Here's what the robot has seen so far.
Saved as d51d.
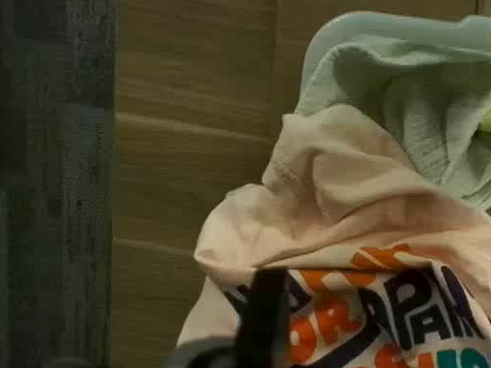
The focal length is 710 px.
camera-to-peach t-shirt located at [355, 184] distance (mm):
440
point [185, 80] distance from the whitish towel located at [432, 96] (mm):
441
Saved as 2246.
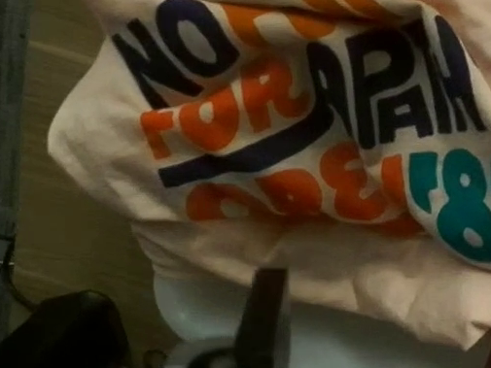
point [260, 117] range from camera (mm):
325
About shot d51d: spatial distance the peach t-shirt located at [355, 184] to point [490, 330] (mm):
120
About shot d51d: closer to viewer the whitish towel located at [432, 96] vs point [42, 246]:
whitish towel located at [432, 96]
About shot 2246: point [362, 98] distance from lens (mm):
300
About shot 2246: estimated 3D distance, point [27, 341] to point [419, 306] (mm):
604
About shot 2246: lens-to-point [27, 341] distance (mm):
815
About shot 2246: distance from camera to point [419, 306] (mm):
312
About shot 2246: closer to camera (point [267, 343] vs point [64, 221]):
point [267, 343]
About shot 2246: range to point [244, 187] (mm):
343
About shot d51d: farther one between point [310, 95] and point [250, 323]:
point [310, 95]
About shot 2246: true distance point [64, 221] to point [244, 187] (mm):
564
